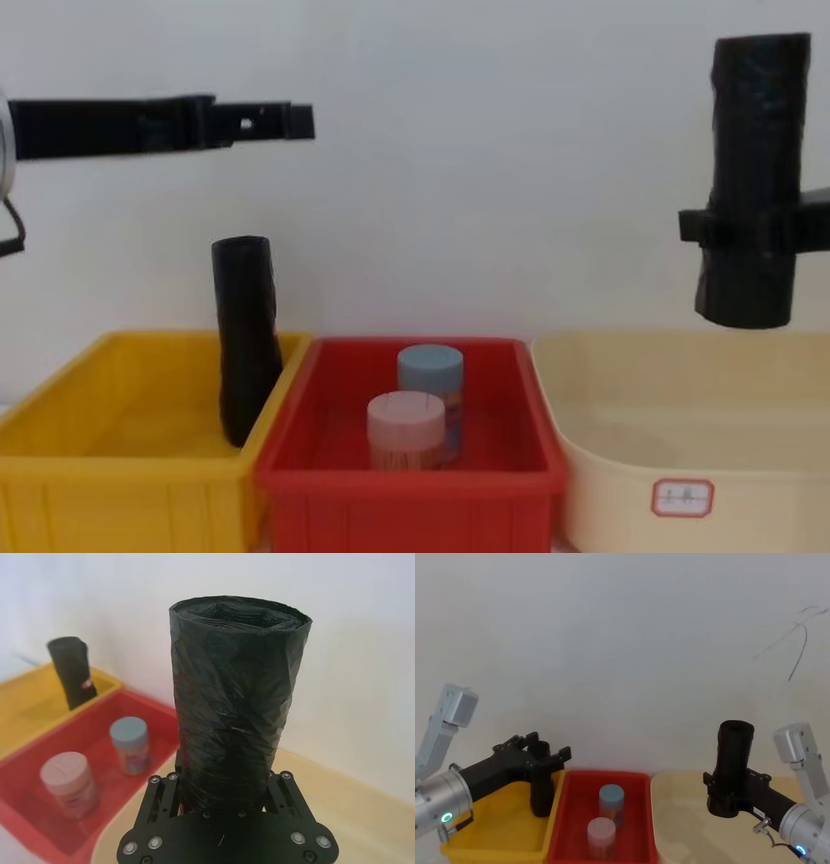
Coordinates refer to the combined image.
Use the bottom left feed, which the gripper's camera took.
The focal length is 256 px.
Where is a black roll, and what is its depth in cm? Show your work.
Location: (70, 669)
Edge pixels: (63, 637), (86, 701)
Apparent size = √((86 − 63)² + (701 − 637)²) = 68 px
Actual size ≈ 10.5 cm
Depth = focal length × actual size ÷ apparent size = 256 × 10.5 ÷ 68 = 39.5 cm
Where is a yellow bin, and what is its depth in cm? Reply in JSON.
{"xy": [32, 699], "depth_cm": 49.1}
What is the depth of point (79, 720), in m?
0.39
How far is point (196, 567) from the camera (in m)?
0.29
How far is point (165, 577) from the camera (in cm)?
32.1
